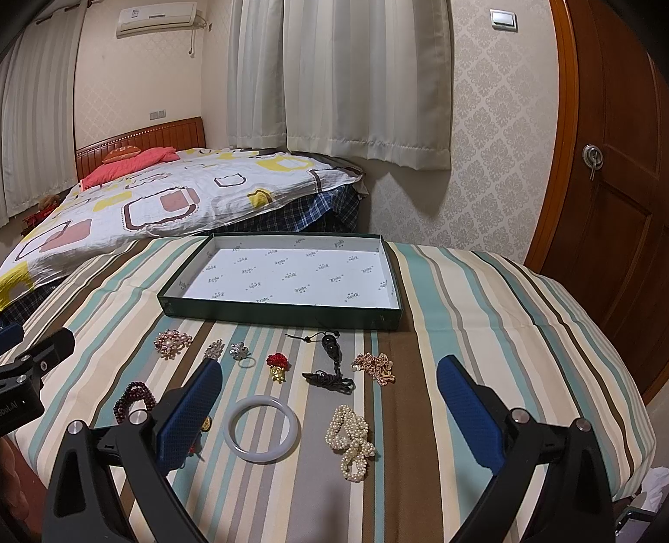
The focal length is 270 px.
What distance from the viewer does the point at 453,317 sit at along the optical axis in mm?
339

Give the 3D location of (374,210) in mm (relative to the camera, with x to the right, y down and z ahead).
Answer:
(172, -259, 1100)

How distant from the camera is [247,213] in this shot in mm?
798

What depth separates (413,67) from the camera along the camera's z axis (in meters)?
0.61

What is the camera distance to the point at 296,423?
0.20m

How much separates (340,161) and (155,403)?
1.12 meters

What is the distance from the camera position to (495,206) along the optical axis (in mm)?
713

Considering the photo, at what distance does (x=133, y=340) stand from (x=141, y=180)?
3.887 ft

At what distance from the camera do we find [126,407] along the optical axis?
0.19 meters

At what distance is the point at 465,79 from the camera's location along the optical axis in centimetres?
60.0

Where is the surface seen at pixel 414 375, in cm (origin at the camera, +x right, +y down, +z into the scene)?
(8.7, 11.0, 26.0)

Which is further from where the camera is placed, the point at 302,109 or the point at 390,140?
the point at 302,109

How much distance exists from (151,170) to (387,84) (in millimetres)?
1503

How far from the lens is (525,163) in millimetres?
585

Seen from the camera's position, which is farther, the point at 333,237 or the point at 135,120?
the point at 135,120

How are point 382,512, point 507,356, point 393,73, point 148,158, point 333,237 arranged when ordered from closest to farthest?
1. point 382,512
2. point 507,356
3. point 333,237
4. point 393,73
5. point 148,158

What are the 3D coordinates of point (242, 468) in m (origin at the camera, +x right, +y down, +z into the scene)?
(-0.075, 0.162, 0.164)

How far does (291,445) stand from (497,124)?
901 mm

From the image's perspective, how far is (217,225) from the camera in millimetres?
741

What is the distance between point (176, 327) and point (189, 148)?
102.77 inches

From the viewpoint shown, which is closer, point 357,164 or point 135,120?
point 357,164

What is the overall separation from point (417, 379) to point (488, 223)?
704mm

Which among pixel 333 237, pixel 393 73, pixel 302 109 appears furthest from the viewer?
pixel 302 109
